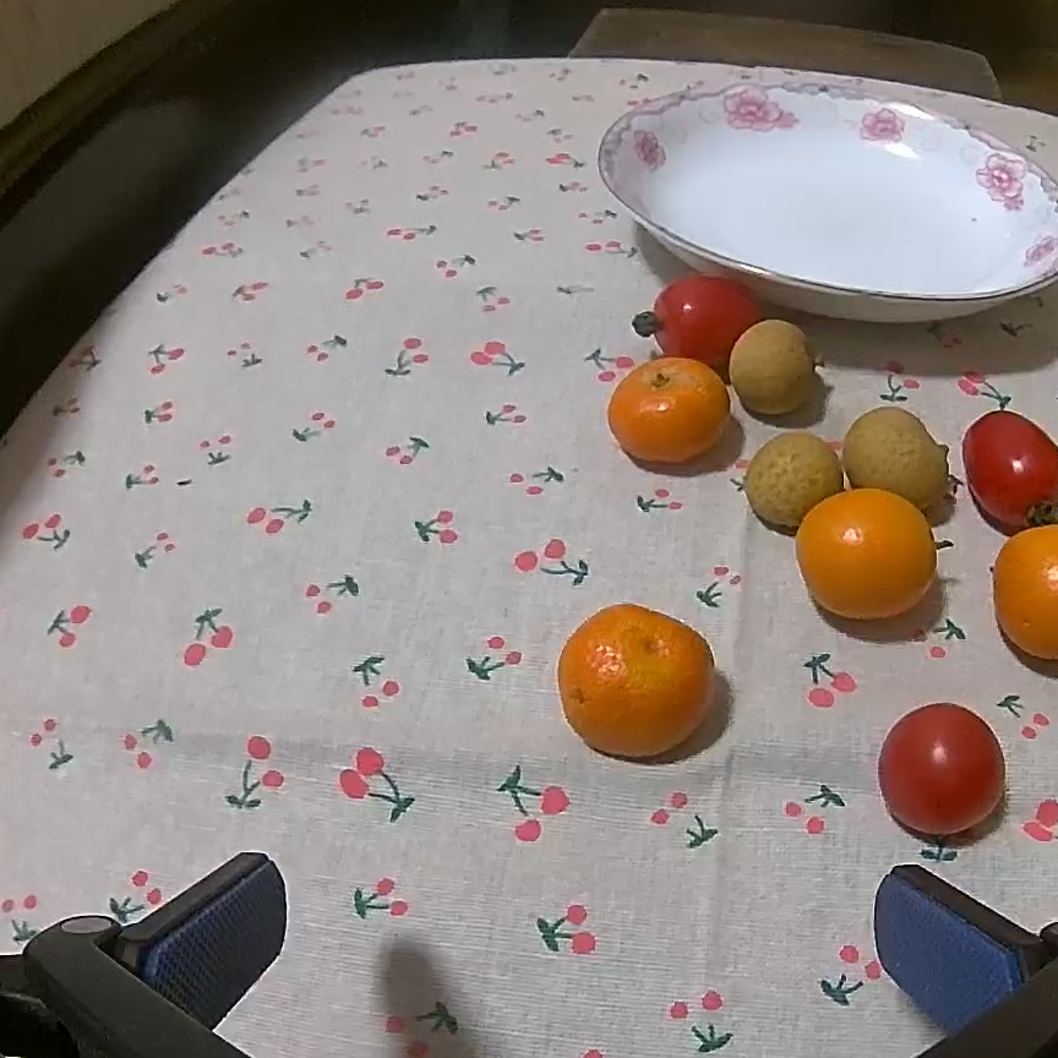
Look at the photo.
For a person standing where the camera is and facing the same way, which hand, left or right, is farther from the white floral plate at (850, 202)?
Left

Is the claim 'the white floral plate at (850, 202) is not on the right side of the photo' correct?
No

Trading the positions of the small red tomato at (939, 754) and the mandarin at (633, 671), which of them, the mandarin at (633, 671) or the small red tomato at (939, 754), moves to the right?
The mandarin

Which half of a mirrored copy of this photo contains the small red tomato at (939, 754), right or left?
Left

